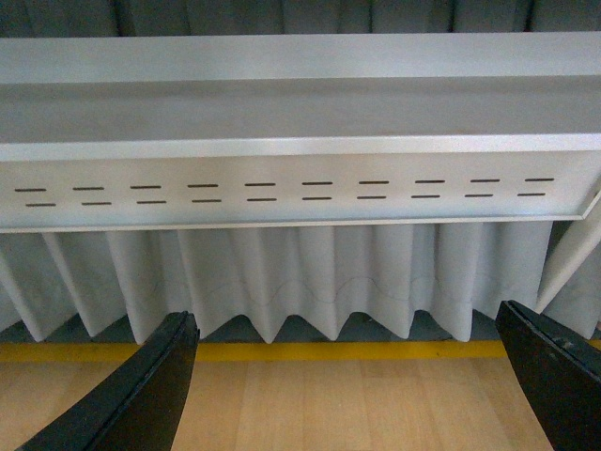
### What's the as-the-crow-flies distance from the spot at 505,293 to the spot at 346,268?
[a] 61.0 cm
[b] 31.9 cm
b

### What's the as-the-crow-flies distance from the spot at 212,437 to the spot at 538,228?
[a] 114.6 cm
[b] 69.2 cm
b

### What's the as-the-crow-flies distance from the spot at 155,220 to the spot at 477,399?
[a] 146.6 cm
[b] 315.2 cm
[c] 677.7 cm
[d] 68.2 cm
d

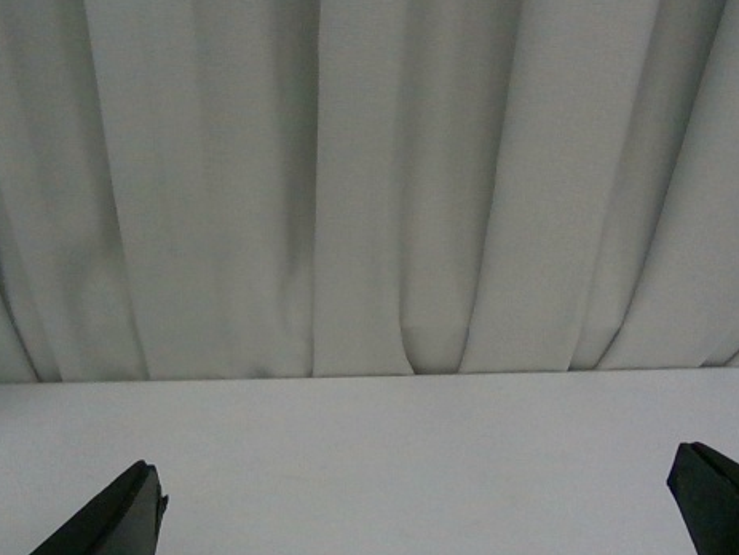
### What's the as-the-crow-flies distance from the spot at 328,377 to the white curtain near 307,173?
[a] 56.0 cm
[b] 18.7 cm
[c] 38.8 cm
[d] 26.9 cm
b

### What's the as-the-crow-flies distance from the spot at 682,236 to the spot at 320,452?
[a] 69.6 cm
[b] 30.6 cm
[c] 46.1 cm
b

### What's the as-the-crow-flies distance from the spot at 639,391 to the spot at 128,530?
[a] 11.5 cm
[b] 24.6 cm
[c] 112.6 cm
[d] 52.7 cm
d

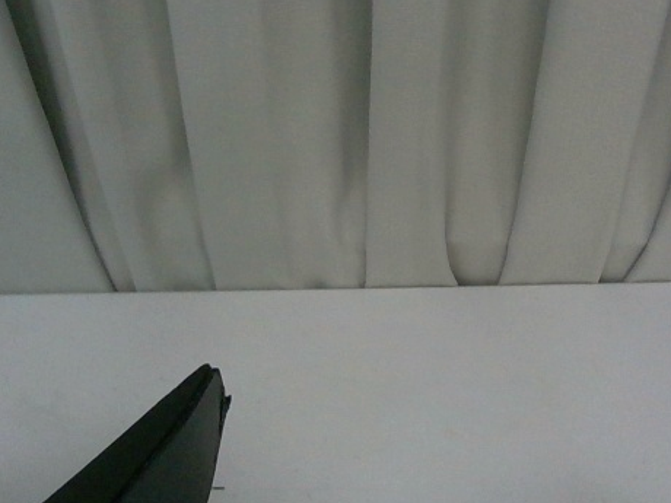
### What's the as-the-crow-flies distance from the curtain near 400,73 to the spot at 337,257?
[a] 18.6 cm
[b] 12.6 cm
[c] 8.5 cm
[d] 5.8 cm
a

### What's the as-the-crow-flies distance from the spot at 527,301 to the spot at 390,79?
[a] 24.7 cm
[b] 11.6 cm
[c] 112.0 cm
[d] 52.6 cm
a

### What's the as-the-crow-flies distance from the spot at 555,413 to the spot at 527,28?
[a] 27.8 cm
[b] 52.2 cm
[c] 7.9 cm
[d] 14.8 cm
a

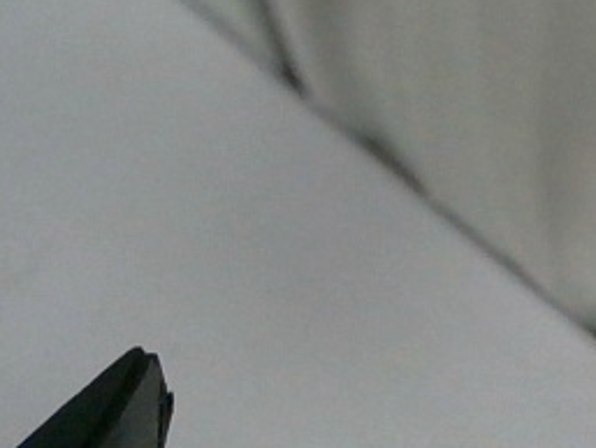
### What's the as-the-crow-flies distance from the spot at 506,240 to the spot at 240,425?
[a] 12.0 cm
[b] 22.2 cm
a

### What's the as-the-crow-flies distance from the spot at 444,423 to the spot at 135,432?
[a] 111.8 cm
[b] 25.9 cm
[c] 53.8 cm
b

### What's the as-the-crow-flies distance from the spot at 367,298 to the spot at 198,138?
[a] 2.8 cm
[b] 11.8 cm
[c] 5.7 cm
[d] 1.4 cm
b

